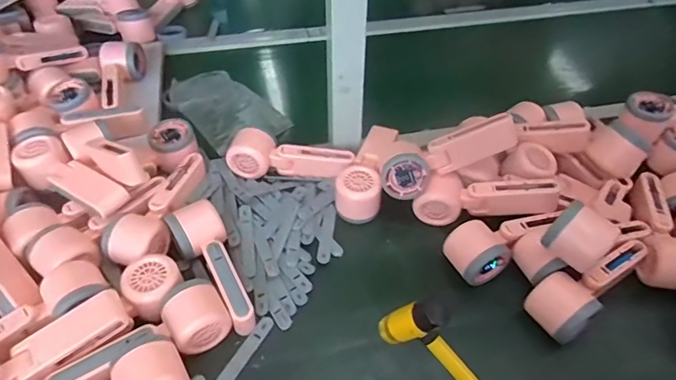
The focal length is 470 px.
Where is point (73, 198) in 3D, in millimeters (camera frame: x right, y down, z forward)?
(-310, 10, 554)

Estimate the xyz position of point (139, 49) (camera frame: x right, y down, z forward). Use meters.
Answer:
(-0.319, -0.226, 0.758)

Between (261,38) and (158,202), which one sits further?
(261,38)

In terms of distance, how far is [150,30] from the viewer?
86.2cm

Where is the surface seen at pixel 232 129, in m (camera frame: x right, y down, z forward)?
(-0.155, -0.088, 0.692)

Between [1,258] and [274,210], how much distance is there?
0.966 feet

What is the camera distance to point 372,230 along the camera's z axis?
1.919ft

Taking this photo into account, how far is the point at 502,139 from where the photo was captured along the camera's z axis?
22.28 inches

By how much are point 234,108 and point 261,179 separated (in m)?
0.145

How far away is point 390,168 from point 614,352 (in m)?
0.307

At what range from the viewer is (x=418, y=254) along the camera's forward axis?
560mm

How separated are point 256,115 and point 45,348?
1.326 feet

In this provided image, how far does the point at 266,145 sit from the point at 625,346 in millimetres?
477

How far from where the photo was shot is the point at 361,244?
57.1cm

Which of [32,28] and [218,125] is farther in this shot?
[32,28]

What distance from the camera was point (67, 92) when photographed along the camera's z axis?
0.654 meters

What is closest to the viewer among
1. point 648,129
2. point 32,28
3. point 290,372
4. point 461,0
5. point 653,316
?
point 290,372

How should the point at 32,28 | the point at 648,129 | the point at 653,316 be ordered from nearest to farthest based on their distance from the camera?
the point at 653,316 < the point at 648,129 < the point at 32,28

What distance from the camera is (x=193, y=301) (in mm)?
476

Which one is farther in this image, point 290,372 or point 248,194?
point 248,194

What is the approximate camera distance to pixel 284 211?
1.935ft

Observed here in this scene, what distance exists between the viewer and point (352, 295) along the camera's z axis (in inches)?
20.73

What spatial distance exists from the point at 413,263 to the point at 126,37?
2.181 feet
